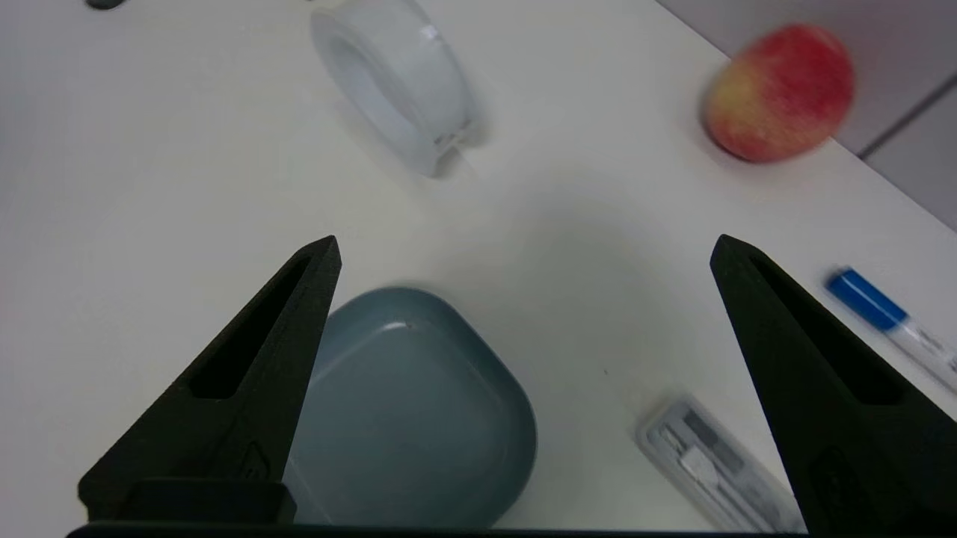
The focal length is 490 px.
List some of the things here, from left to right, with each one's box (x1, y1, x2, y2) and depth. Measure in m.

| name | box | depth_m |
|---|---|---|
| small black object | [79, 236, 341, 521] | 0.070 |
| gray plastic tray | [283, 288, 536, 528] | 0.262 |
| white tape roll | [312, 0, 476, 176] | 0.230 |
| gray plastic tray | [637, 395, 807, 534] | 0.249 |
| red apple | [704, 25, 855, 162] | 0.275 |
| small black object | [710, 235, 957, 536] | 0.068 |
| blue marker | [826, 268, 957, 392] | 0.275 |

